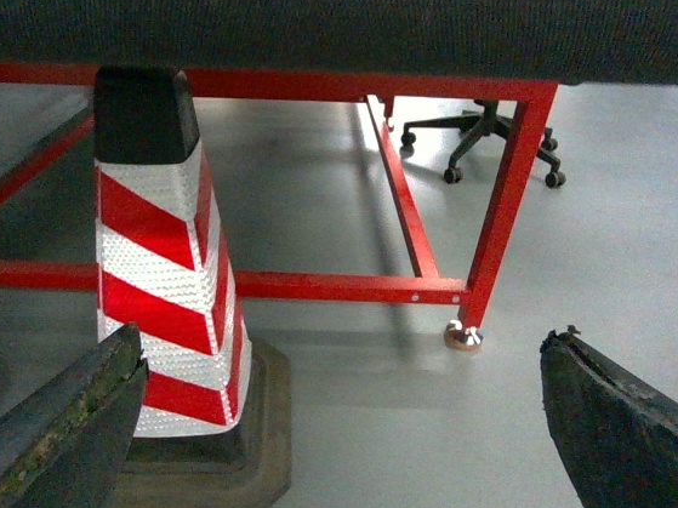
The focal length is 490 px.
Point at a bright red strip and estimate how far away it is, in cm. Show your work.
Pixel: (127, 213)
Edges: (100, 196), (190, 251)
Apparent size = sqrt((190 - 100)**2 + (251 - 196)**2) = 105 px
Physical size ~ 11.9 cm
Depth = focal length * physical size / apparent size = 490 * 11.9 / 105 = 55.5 cm
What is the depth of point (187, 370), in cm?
65.0
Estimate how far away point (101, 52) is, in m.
0.168
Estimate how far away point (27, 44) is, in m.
0.164
